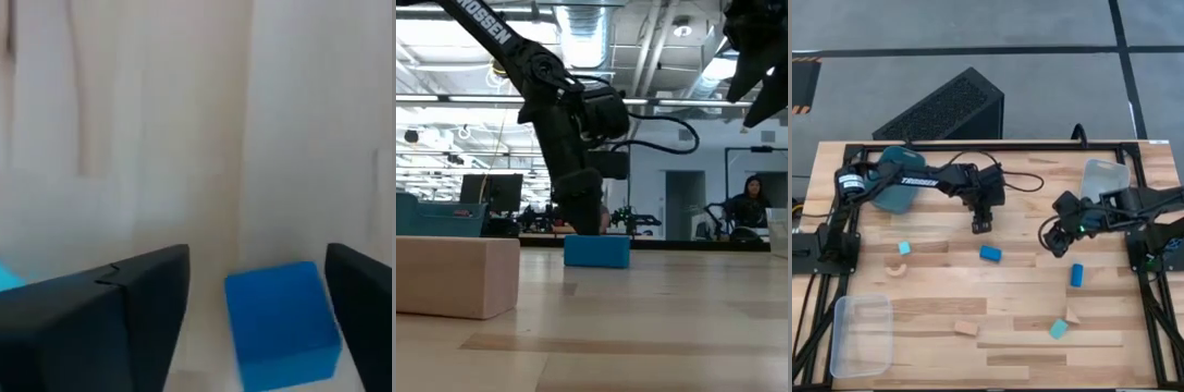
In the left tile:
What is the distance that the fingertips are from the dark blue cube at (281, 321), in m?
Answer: 0.019
